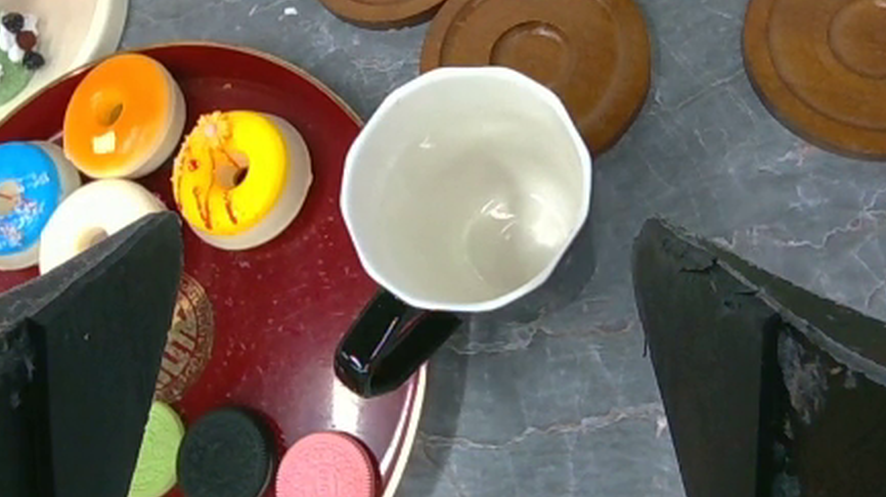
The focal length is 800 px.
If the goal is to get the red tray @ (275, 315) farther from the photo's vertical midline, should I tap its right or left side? right
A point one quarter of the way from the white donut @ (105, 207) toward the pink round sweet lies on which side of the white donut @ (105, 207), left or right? right
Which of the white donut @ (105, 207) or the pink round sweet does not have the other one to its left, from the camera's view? the white donut
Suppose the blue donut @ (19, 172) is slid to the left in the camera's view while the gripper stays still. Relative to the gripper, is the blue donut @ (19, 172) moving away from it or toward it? away from it
